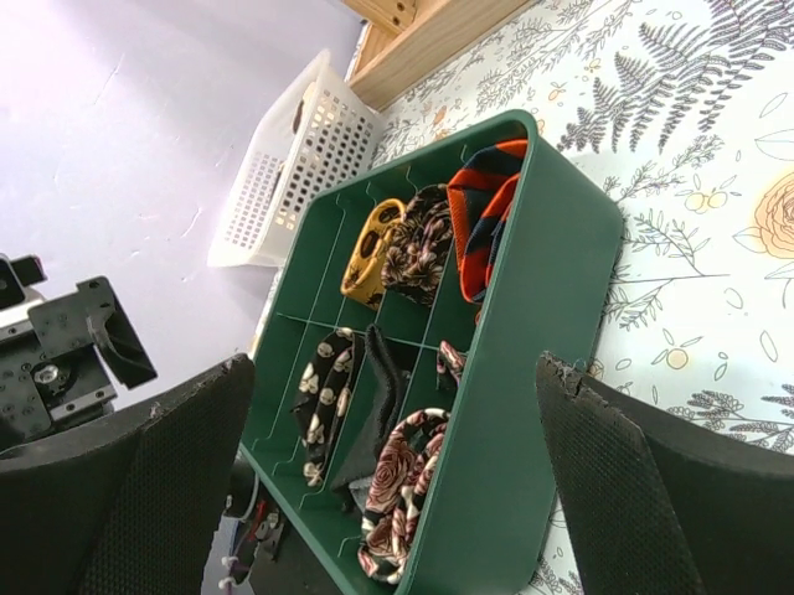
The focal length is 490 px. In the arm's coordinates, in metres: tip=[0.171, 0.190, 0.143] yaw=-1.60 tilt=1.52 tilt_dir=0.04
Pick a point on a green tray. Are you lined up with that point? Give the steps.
Green tray: pixel (478, 544)
Going straight down, the gripper lands at: (647, 447)
Offset right in the image ~ -0.058 m
Offset up in the image ~ -0.036 m
Image right, in the arm's axes = (cos(yaw), sin(yaw)) = (cos(-1.60), sin(-1.60)) = (-0.029, -1.000)
Image up, in the arm's axes = (-sin(yaw), cos(yaw)) = (1.000, -0.029)
Move = offset right * image right + offset up * image up = -0.058 * (-0.029, -1.000) + (-0.036) * (1.000, -0.029) = (-0.034, 0.059) m
Goal = tip + move = (0.171, 0.190) + (-0.034, 0.059) = (0.137, 0.249) m
Distance to move = sqrt((-0.034)**2 + 0.059**2) = 0.068 m
Lined up (within 0.02 m)? 0.068 >= 0.02, so no
